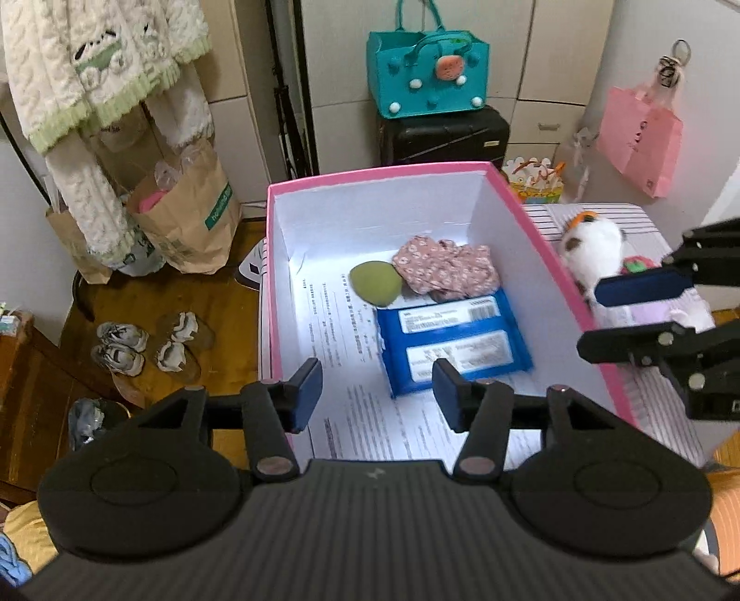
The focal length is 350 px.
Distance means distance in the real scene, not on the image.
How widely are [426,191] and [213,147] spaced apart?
103.6 centimetres

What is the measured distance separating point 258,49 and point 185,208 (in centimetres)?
57.0

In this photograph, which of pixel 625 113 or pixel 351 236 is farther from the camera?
pixel 625 113

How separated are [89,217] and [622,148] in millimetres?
1464

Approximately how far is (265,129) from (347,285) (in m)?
0.992

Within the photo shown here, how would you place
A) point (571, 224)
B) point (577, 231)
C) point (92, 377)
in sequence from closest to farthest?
point (577, 231)
point (571, 224)
point (92, 377)

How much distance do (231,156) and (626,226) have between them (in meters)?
1.174

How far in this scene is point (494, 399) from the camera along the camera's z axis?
95 millimetres

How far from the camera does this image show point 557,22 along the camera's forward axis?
73.9 cm

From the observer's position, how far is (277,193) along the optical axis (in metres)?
0.282

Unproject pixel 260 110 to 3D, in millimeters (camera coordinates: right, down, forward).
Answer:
(-383, -593, 1023)

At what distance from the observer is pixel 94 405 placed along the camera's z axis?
22.48 inches

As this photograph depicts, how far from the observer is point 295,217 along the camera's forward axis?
0.308m

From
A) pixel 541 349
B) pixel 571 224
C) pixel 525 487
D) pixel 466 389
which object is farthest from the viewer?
pixel 571 224

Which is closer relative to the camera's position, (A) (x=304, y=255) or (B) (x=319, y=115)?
(A) (x=304, y=255)

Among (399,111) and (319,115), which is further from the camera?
(319,115)

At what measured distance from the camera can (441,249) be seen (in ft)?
1.019

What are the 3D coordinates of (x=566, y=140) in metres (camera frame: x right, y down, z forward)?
(0.768, -0.574, 1.132)

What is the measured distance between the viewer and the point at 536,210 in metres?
0.428

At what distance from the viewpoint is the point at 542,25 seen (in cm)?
75.4

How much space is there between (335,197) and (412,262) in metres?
0.090

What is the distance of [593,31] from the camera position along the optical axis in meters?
0.752

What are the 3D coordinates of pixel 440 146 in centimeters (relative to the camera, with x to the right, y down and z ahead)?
(17.5, -36.3, 84.1)
